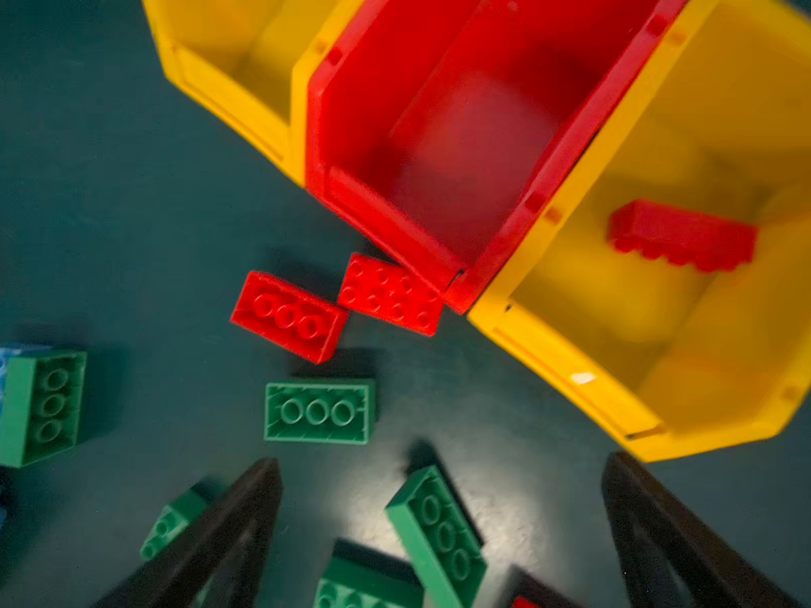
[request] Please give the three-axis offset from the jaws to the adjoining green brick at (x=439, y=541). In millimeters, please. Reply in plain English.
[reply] 8 mm right, 115 mm down and 47 mm forward from the fingertips.
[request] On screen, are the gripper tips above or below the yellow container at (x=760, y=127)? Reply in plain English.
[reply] The gripper tips appear below the yellow container at (x=760, y=127) in the photo.
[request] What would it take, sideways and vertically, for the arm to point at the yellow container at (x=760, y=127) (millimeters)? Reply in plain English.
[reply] 187 mm right and 76 mm up.
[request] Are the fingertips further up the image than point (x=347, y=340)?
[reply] No.
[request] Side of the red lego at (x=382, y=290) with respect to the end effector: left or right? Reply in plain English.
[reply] It's left for the red lego at (x=382, y=290).
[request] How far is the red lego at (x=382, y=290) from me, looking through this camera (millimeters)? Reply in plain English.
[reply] I'd say 210 mm.
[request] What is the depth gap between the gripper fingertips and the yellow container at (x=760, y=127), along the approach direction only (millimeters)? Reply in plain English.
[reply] Approx. 141 mm.
